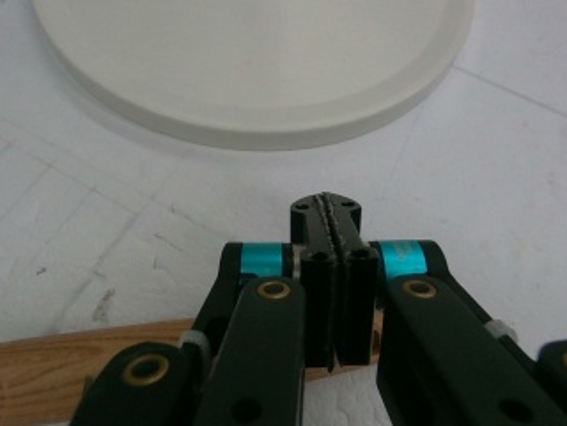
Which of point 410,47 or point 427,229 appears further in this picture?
point 410,47

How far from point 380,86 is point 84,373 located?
0.137 m

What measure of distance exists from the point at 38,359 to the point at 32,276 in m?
0.034

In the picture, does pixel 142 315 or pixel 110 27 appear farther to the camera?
pixel 110 27

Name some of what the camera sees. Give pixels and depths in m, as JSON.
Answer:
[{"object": "handle", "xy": [39, 368], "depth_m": 0.100}]

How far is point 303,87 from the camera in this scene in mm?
149

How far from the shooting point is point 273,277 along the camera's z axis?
0.240 feet

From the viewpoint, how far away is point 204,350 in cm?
6.5

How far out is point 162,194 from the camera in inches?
5.47

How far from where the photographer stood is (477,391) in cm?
4.9

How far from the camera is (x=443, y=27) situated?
6.63 inches

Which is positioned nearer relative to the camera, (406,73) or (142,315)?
(142,315)

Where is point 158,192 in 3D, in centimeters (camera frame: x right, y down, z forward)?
(-4.5, -0.7, 13.9)

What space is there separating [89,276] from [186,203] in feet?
0.131

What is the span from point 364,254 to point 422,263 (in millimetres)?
13

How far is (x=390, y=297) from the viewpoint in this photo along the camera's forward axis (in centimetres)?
6.8

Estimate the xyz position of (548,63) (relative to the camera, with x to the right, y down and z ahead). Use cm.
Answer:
(12.4, -7.0, 17.9)

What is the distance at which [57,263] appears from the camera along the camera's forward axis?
12.6cm
